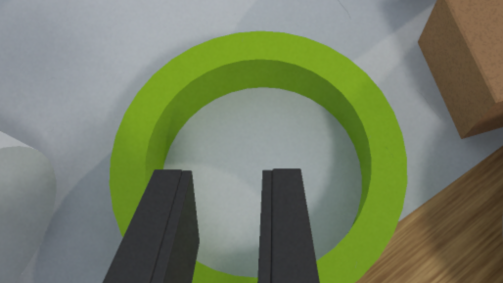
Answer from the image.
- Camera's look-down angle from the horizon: 70 degrees
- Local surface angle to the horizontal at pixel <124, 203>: 0 degrees
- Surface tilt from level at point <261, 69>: 90 degrees
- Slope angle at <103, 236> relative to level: 0 degrees
